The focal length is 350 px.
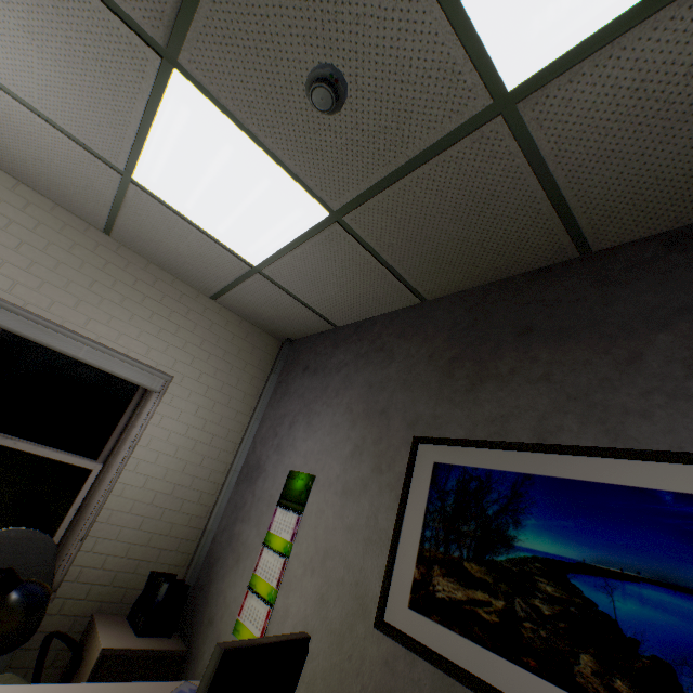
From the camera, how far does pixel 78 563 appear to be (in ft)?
8.45

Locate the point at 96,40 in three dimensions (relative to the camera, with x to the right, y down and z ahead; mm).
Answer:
(-1097, -1345, 1523)

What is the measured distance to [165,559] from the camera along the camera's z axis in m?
2.94

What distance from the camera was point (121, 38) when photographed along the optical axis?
1.48 m

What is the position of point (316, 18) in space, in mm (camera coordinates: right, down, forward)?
(-106, -1161, 1229)

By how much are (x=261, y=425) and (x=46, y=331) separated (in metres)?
1.84

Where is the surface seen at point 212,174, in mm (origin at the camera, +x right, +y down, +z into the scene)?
(-779, -1000, 2020)

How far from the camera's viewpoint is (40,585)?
1.09 metres

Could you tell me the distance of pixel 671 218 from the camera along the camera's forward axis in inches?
58.3

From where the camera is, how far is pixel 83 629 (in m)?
2.54

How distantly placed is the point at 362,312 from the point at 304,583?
1.91 m

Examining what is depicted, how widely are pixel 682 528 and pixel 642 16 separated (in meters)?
1.53

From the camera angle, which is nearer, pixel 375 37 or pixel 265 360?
pixel 375 37

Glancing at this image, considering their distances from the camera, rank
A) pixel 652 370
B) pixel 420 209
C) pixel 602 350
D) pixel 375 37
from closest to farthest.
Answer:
pixel 375 37 < pixel 652 370 < pixel 602 350 < pixel 420 209

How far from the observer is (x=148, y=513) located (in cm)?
291

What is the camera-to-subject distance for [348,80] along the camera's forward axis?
1.37 meters

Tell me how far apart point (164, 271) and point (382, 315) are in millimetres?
2114

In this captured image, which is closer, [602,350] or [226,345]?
[602,350]

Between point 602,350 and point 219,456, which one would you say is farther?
point 219,456

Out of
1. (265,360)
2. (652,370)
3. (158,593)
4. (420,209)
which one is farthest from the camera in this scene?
(265,360)

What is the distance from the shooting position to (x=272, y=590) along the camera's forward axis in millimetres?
2152

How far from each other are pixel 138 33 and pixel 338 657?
2928 mm

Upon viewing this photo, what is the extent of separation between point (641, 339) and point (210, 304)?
3.35m
